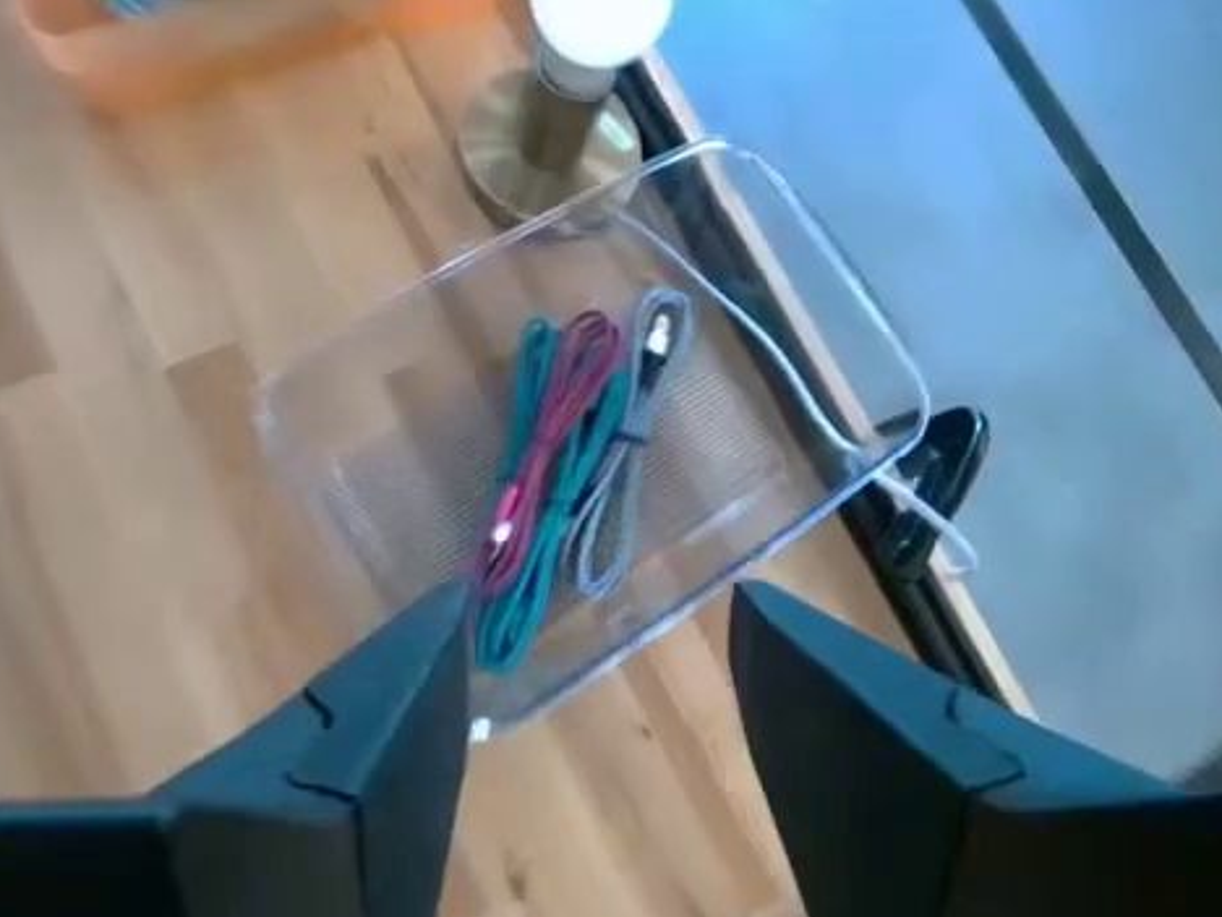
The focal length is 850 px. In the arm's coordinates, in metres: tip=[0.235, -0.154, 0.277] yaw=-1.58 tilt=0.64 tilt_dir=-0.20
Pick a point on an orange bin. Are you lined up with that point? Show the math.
Orange bin: at (137, 64)
Going straight down, the gripper lands at: (470, 678)
Error right in the picture ≈ -0.175 m
Error up in the picture ≈ 0.293 m
Picture right, in the arm's axes = (cos(yaw), sin(yaw)) = (cos(-1.58), sin(-1.58)) = (-0.009, -1.000)
Picture up, in the arm's axes = (-sin(yaw), cos(yaw)) = (1.000, -0.009)
Move = error right * picture right + error up * picture up = -0.175 * (-0.009, -1.000) + 0.293 * (1.000, -0.009) = (0.295, 0.172) m
New position = tip + move = (0.235, -0.154) + (0.295, 0.172) = (0.530, 0.018) m
Distance to move = sqrt(0.295^2 + 0.172^2) = 0.341 m
Lined up (within 0.02 m)? 0.341 >= 0.02, so no
